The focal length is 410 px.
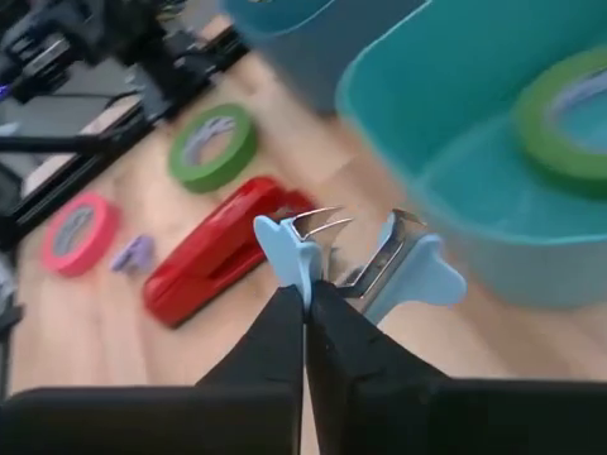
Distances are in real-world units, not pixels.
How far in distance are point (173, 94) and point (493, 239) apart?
0.53 metres

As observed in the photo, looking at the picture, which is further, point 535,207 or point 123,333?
point 123,333

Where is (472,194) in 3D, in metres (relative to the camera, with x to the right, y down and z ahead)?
(0.127, -0.025, 0.324)

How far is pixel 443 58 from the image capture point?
0.990ft

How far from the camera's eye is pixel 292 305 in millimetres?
89

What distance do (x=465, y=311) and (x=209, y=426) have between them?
0.28m

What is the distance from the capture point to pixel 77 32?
14.07 inches

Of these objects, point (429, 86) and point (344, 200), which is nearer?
point (429, 86)

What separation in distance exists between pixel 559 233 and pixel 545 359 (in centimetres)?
8.4

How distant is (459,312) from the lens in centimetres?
28.5

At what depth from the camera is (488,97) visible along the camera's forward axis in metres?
0.34

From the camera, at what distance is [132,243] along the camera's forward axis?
456 mm

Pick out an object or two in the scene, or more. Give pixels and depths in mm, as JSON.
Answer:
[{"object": "light blue staple remover", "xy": [299, 258], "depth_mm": 111}]

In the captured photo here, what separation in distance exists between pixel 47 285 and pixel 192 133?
285 millimetres

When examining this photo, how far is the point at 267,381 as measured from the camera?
2.29 inches

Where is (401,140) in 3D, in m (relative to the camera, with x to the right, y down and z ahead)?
(0.073, -0.066, 0.319)

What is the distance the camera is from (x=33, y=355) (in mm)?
454

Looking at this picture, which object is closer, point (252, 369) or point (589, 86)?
point (252, 369)
